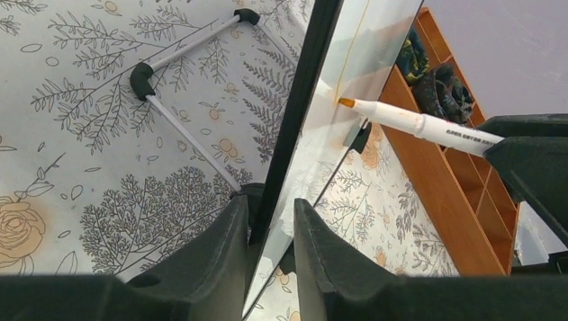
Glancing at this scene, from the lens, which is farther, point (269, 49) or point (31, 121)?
point (269, 49)

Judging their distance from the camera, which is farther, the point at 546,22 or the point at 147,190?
the point at 546,22

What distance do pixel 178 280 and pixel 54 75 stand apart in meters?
0.182

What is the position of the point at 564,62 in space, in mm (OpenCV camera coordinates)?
(483, -169, 665)

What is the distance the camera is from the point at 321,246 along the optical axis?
0.309 feet

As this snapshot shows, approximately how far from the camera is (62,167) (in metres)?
0.193

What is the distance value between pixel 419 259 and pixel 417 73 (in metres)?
0.212

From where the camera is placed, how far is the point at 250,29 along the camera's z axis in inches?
13.52

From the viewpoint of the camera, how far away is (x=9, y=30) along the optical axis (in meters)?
0.196

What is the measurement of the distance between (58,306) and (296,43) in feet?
1.254

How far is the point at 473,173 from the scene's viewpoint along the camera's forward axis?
51.1 centimetres

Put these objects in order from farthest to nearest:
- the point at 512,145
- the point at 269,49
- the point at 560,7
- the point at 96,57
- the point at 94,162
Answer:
the point at 560,7 > the point at 269,49 > the point at 96,57 > the point at 94,162 > the point at 512,145

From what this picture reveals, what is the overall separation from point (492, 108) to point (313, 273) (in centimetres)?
78.8

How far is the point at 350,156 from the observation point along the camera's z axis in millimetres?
394

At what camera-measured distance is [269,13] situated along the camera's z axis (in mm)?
373

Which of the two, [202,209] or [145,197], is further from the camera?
[202,209]

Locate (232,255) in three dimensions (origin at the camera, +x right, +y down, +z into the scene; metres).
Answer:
(-0.013, 0.024, 0.099)

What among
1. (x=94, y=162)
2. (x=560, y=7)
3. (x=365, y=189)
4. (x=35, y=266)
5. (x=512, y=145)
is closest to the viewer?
(x=512, y=145)

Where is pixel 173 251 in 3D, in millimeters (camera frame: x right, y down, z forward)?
(-63, 52, 221)

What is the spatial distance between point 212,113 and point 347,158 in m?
0.162

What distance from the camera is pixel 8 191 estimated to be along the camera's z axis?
0.566ft

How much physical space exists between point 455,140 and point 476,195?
1.284ft

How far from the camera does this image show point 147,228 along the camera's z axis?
0.702ft
